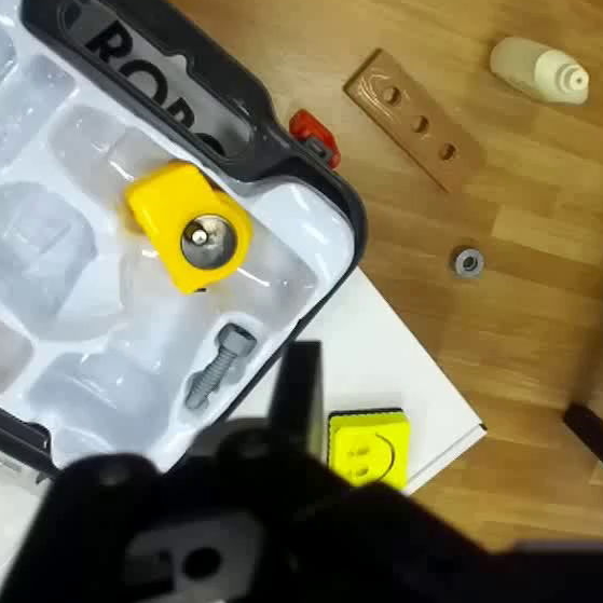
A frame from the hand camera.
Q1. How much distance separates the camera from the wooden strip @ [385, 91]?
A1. 57.1 centimetres

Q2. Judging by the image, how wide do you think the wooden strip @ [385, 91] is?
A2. 4.1 centimetres

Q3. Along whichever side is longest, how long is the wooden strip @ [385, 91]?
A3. 11.8 centimetres

